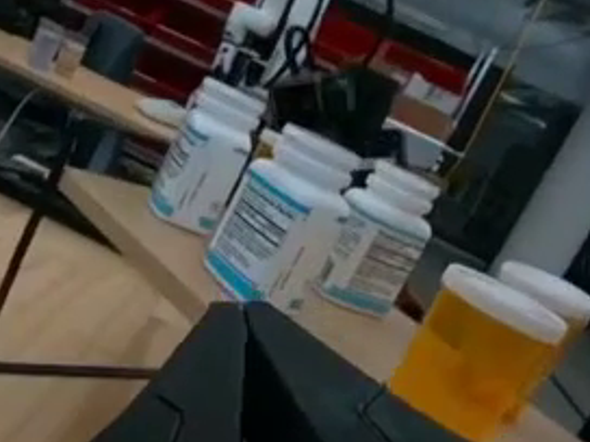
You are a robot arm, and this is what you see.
(1) Depth-wise, the point at 85,183 or the point at 441,414: which comes first?
Solution: the point at 441,414
(2) How far from the camera would you say the point at 380,308 is?
Solution: 41.5 cm
(3) Is the point at 526,131 nearer the camera than the point at 20,254, or is it the reverse?
Solution: the point at 20,254
